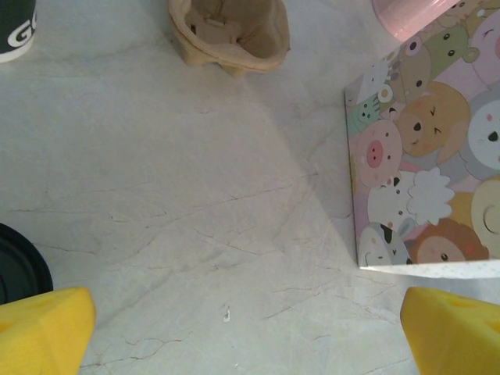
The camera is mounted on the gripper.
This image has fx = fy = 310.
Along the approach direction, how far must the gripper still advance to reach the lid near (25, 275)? About 5.8 cm.
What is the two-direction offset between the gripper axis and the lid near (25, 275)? Left 11.9 cm, then down 4.1 cm.
